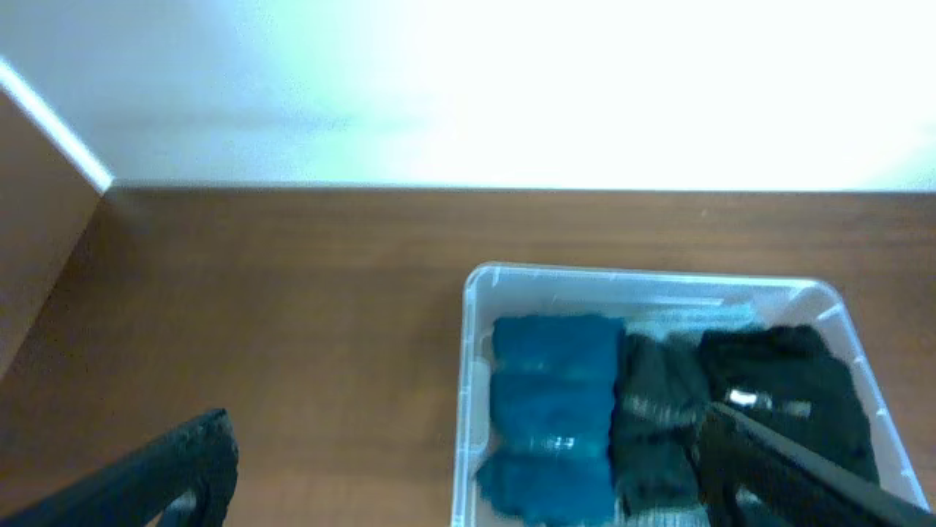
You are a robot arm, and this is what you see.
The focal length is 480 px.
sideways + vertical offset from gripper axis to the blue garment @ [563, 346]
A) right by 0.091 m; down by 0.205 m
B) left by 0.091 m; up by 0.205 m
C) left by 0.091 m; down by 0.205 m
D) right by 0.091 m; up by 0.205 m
A) right by 0.091 m; down by 0.205 m
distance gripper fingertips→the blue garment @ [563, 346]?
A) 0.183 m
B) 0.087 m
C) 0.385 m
C) 0.385 m
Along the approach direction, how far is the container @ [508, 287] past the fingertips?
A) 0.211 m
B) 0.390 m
B) 0.390 m
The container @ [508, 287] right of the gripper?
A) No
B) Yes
B) Yes
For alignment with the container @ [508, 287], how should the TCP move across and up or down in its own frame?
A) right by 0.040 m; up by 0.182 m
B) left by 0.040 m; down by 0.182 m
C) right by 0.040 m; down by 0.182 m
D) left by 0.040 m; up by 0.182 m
C) right by 0.040 m; down by 0.182 m
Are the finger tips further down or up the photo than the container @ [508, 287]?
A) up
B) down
B) down
